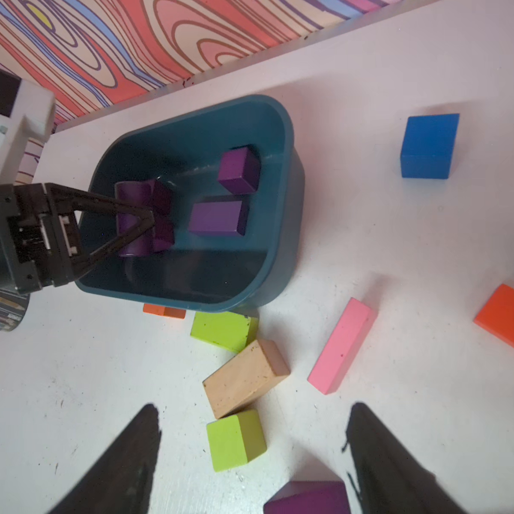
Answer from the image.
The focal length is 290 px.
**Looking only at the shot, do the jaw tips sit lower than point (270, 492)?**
No.

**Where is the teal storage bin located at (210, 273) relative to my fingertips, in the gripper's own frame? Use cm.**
It's 4.5 cm left, 5.8 cm down and 19.2 cm forward in the gripper's frame.

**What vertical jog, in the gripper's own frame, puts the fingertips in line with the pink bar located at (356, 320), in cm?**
For the arm to point straight at the pink bar located at (356, 320), its up/down shift in gripper coordinates is 3.1 cm down.

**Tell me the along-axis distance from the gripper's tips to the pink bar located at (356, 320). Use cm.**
About 9.0 cm, forward only.

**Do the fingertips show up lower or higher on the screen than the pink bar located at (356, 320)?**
In the shot, the fingertips appear lower than the pink bar located at (356, 320).

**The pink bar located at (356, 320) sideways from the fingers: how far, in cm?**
6.7 cm right, more or less.

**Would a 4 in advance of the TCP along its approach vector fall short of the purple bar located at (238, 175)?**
Yes

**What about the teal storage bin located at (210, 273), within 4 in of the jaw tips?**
No

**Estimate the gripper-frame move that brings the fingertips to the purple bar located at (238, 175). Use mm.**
Measured from the fingertips in the end effector's frame, the purple bar located at (238, 175) lies 15 mm left, 31 mm up and 207 mm forward.

